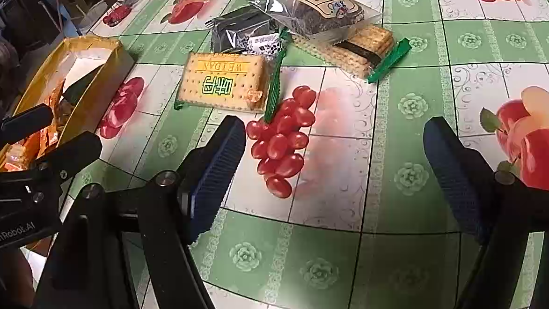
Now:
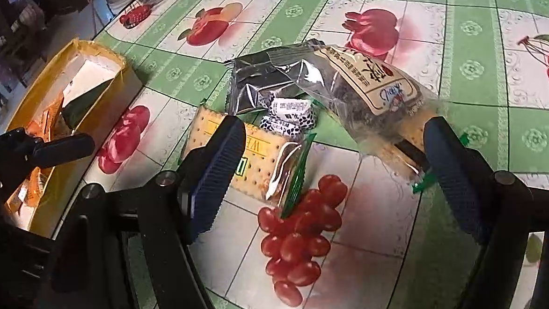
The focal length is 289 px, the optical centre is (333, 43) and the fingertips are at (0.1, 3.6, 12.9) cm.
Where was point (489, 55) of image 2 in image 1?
out of view
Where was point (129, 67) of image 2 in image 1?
[122, 46]
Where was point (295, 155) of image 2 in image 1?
[270, 71]
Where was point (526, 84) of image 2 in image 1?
[457, 4]
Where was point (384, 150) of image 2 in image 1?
[339, 54]
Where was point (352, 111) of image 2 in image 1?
[310, 27]
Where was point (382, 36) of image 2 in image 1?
out of view
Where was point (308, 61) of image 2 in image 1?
out of view
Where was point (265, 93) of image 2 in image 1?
[241, 35]
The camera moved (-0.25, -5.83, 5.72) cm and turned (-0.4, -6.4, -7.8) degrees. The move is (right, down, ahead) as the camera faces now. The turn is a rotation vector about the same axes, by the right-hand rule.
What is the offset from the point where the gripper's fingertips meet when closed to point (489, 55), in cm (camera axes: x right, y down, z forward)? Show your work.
Same point in image 1: out of view, so can't triangulate
Depth: about 24.3 cm
Right of the camera: about 14.7 cm
Down from the camera: about 1.1 cm
Offset = (right, down, depth) - fingertips = (14.7, 1.1, 24.3) - (0.1, 3.6, 12.9) = (14.6, -2.5, 11.4) cm
Between the fingers? no
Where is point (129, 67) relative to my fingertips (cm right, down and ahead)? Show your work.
Same point in image 1: (122, 46)
Lens distortion: too large to triangulate
Depth: about 25.7 cm
Right of the camera: about -22.2 cm
Down from the camera: about 2.6 cm
Offset = (right, down, depth) - fingertips = (-22.2, 2.6, 25.7) - (0.1, 3.6, 12.9) = (-22.3, -1.0, 12.8) cm
Between the fingers? no
